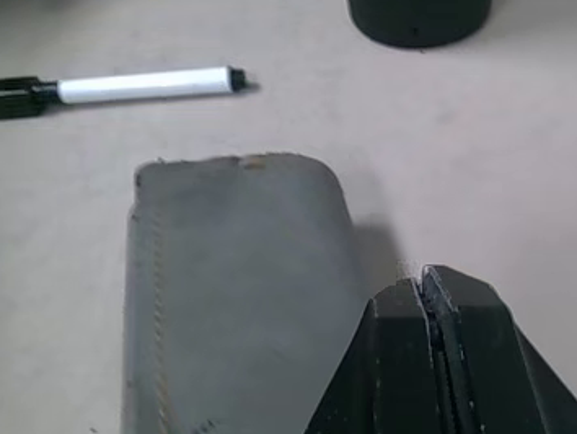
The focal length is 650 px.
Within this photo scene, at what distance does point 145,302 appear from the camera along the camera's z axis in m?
0.16

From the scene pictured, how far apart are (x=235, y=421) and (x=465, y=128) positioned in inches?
5.54

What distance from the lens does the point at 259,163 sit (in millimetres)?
185

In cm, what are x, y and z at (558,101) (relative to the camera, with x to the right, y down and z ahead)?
(9.8, -4.2, 22.7)

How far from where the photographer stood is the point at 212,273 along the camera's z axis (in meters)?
0.16

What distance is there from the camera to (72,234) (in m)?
0.22

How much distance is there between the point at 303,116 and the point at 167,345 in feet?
0.40

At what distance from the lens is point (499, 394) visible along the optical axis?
62 millimetres

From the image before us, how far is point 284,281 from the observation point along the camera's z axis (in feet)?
0.52

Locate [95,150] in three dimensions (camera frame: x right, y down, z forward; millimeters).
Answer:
(-70, -24, 250)

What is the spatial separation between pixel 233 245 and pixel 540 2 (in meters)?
0.19

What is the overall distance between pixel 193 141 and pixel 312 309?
11.3 centimetres

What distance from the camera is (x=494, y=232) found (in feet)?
0.62

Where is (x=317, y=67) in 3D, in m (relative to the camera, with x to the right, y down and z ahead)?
(0.012, -0.060, 0.265)

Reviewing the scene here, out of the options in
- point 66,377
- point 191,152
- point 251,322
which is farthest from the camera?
point 191,152

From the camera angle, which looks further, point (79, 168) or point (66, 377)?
point (79, 168)

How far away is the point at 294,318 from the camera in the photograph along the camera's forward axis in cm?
14.9

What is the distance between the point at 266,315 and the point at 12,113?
6.74 inches

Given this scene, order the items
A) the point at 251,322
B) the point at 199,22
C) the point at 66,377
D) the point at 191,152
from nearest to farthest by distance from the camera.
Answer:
the point at 251,322, the point at 66,377, the point at 191,152, the point at 199,22

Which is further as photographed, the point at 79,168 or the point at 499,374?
the point at 79,168

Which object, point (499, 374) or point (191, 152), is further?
point (191, 152)

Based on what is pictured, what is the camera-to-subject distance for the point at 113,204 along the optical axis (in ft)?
0.75

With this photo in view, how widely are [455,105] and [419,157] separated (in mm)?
32
